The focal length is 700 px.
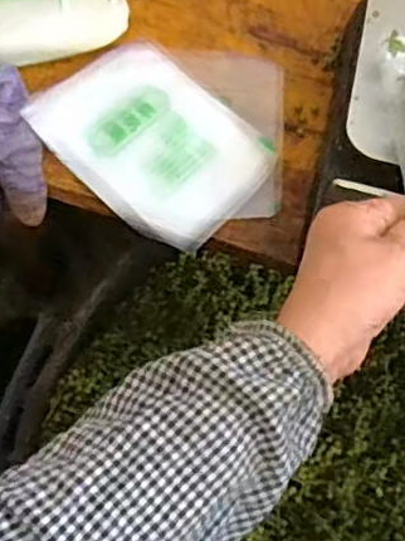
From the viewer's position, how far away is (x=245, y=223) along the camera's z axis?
46.0cm

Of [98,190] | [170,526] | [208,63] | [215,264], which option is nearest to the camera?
[170,526]

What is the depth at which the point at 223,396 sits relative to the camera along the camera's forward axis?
0.309 meters

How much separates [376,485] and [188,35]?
373 millimetres

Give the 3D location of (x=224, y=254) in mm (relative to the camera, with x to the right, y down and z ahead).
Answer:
(19, -14, 626)

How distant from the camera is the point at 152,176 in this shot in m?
0.462

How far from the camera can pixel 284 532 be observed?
559mm

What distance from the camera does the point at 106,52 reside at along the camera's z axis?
0.492 metres

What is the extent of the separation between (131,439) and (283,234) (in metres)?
0.207

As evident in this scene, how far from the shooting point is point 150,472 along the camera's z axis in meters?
0.292

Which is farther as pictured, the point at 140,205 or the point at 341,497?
the point at 341,497

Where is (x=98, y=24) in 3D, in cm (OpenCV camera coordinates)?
(-7.2, -17.1, 48.3)

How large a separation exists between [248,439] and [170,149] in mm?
226

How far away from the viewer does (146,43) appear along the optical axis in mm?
501

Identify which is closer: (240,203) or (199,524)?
(199,524)

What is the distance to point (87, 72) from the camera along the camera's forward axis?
1.559ft

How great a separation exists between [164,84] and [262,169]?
9.1 centimetres

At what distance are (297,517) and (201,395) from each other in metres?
0.296

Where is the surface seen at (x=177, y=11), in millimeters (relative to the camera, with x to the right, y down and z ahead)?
(-19, -193, 524)

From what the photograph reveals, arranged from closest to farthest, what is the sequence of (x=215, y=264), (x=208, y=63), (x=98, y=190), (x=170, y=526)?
(x=170, y=526) < (x=98, y=190) < (x=208, y=63) < (x=215, y=264)

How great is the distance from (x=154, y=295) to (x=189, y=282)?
0.108 ft

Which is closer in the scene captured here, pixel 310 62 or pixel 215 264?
pixel 310 62

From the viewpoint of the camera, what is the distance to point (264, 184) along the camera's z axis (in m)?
0.459
